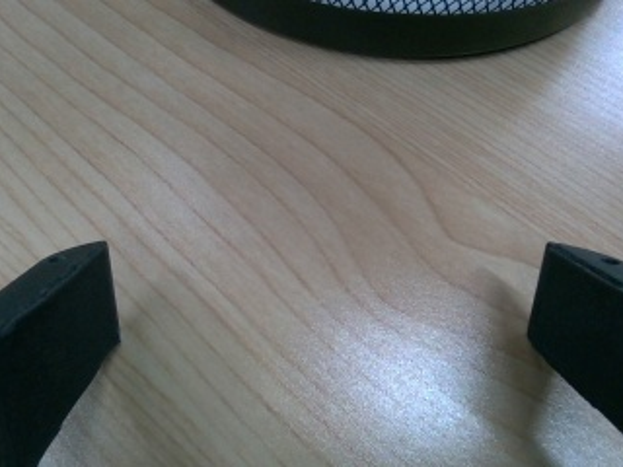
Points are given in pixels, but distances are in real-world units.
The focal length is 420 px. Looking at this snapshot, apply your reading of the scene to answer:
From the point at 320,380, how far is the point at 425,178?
64 mm

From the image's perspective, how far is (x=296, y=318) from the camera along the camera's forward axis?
4.07 inches

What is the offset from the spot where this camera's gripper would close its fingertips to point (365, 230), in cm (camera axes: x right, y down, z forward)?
(1.3, -0.7, 0.2)

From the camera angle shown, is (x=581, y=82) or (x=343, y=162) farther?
(x=581, y=82)

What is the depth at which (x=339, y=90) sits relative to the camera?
135 millimetres

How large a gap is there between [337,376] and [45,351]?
6.1 cm

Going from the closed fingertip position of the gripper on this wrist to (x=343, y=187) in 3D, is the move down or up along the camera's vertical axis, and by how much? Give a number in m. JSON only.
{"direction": "up", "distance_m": 0.019}

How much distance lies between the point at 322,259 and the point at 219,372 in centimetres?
3.8

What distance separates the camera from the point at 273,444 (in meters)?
0.09

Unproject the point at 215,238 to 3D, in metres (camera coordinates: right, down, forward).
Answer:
(-0.026, 0.001, 0.110)

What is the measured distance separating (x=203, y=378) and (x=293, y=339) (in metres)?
0.02

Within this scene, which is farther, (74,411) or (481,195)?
(481,195)

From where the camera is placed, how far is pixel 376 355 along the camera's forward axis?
101 mm

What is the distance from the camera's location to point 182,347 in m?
0.10

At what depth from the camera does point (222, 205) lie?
0.12 meters

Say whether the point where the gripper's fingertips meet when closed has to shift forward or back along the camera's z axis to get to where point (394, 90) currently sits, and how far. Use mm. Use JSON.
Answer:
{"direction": "forward", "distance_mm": 24}

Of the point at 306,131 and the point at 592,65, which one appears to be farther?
the point at 592,65

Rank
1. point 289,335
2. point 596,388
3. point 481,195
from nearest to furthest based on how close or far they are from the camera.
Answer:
point 596,388, point 289,335, point 481,195

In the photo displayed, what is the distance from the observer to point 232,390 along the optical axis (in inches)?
3.75

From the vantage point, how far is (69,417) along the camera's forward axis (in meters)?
0.09

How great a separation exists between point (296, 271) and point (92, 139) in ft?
0.24

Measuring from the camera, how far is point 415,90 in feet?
0.45

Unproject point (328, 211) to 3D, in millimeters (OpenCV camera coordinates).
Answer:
(4, -6, 116)

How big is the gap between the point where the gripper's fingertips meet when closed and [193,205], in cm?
3.6

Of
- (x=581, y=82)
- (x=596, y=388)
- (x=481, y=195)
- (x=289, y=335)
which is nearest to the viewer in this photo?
(x=596, y=388)

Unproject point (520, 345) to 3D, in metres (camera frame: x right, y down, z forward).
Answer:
(0.050, 0.027, 0.105)

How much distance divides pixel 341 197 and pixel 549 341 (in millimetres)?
59
